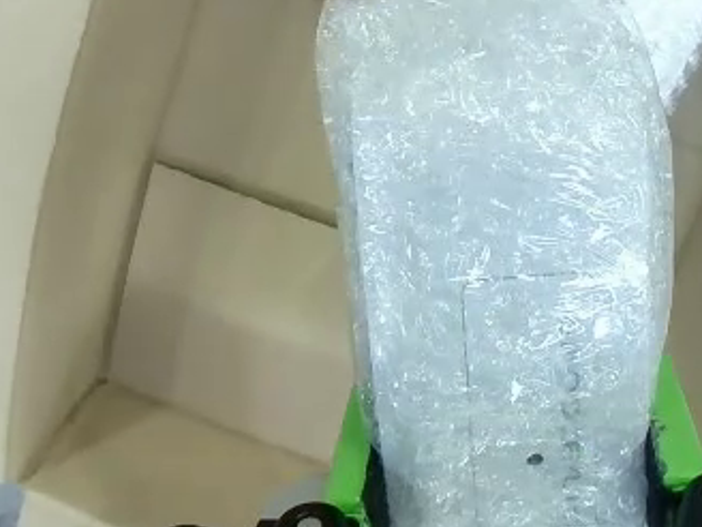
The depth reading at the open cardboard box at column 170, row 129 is 34.5 centimetres.
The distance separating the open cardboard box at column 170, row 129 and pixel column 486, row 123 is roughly 26.0 centimetres.
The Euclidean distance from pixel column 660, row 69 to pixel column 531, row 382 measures 16.2 centimetres.
